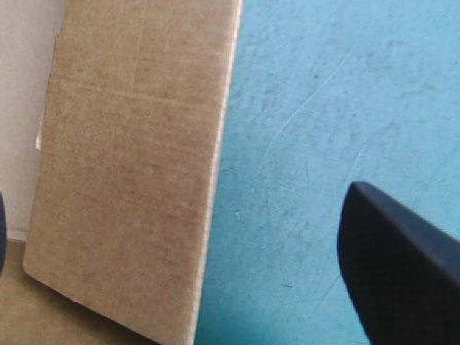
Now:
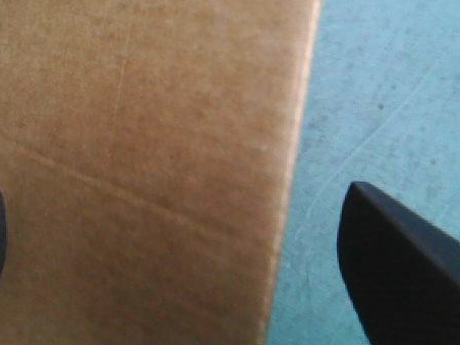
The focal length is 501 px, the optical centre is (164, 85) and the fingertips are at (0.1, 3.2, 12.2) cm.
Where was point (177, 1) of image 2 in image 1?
out of view
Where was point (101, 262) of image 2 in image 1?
[129, 137]
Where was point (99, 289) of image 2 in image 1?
[128, 153]
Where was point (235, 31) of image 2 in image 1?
out of view
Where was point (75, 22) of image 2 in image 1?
[114, 3]
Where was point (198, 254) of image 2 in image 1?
[183, 118]
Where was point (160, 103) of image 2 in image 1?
[163, 40]
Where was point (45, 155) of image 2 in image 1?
[95, 85]
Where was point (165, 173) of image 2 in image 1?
[166, 79]
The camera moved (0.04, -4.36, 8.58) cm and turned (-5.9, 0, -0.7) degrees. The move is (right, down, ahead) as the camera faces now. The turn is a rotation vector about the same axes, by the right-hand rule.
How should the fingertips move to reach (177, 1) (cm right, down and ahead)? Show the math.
In image 1: out of view, so can't triangulate
Estimated depth: about 11.5 cm
Right of the camera = (x - centre x) * depth / focal length = (177 - 164) * 11.5 / 501 = 0.3 cm
Down from the camera = (y - centre y) * depth / focal length = (1 - 85) * 11.5 / 501 = -1.9 cm
Offset = (right, down, depth) - fingertips = (0.3, -1.9, 11.5) - (0.1, 3.2, 12.2) = (0.2, -5.1, -0.7) cm
If I closed now, would that point be between the fingertips? no
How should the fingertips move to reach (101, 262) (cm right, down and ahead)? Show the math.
In image 1: (129, 137)
Lens distortion: small
Without the rotation = (129, 137) rotated by (5.9, 0, 0.7) degrees = (129, 85)
Shift in y = 85 - 262 = -177 px
Pixels from centre = 85 - 85 = 0 px
Depth = (focal length * move down - pixels from centre * move ahead) / shift = (501 * (-4.36) - 0 * 8.58) / (-177) = (-2184.36 - 0) / (-177) = -2184.36 / (-177) = 12.3 cm
Right of the camera = (x - centre x) * depth / focal length = (101 - 164) * 12.3 / 501 = -1.5 cm
Down from the camera = (y - centre y) * depth / focal length = (262 - 85) * 12.3 / 501 = 4.3 cm
Offset = (right, down, depth) - fingertips = (-1.5, 4.3, 12.3) - (0.1, 3.2, 12.2) = (-1.6, 1.1, 0.1) cm
If I closed now, would that point be between the fingertips? maybe
